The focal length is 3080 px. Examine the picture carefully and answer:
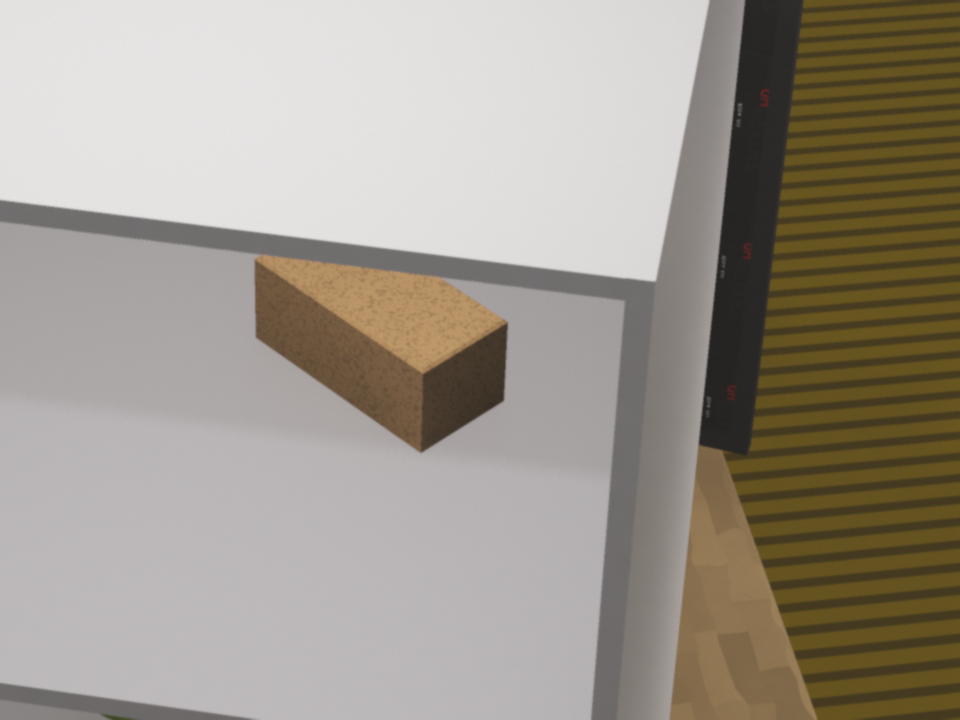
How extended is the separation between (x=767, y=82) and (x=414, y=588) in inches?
24.79

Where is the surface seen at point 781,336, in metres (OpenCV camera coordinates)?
(0.301, -0.023, 3.075)

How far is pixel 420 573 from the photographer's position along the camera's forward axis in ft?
2.369

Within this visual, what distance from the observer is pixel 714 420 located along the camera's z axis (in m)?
1.433

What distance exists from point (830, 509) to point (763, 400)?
0.163 meters

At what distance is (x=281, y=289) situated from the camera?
2.514 ft

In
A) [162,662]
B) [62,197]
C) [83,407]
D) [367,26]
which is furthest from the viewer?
[83,407]

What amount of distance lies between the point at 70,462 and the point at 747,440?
723 mm

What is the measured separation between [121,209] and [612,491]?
0.375 ft

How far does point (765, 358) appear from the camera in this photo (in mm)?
3047

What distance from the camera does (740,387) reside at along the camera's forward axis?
1.416 m

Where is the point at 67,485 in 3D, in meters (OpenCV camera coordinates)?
(-0.099, 0.030, 0.741)

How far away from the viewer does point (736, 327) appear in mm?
1395

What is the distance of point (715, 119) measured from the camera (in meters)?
0.793

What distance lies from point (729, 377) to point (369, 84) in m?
0.792

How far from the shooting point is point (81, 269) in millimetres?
806

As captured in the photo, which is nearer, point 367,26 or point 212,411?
point 367,26

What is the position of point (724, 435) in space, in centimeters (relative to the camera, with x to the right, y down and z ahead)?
(11.4, 3.5, 143.7)

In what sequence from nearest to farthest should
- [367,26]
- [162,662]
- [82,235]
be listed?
[367,26]
[162,662]
[82,235]

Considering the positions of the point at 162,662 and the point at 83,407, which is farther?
the point at 83,407

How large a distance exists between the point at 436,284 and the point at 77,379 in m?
0.094

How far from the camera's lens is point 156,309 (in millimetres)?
794

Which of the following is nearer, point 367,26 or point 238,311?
point 367,26
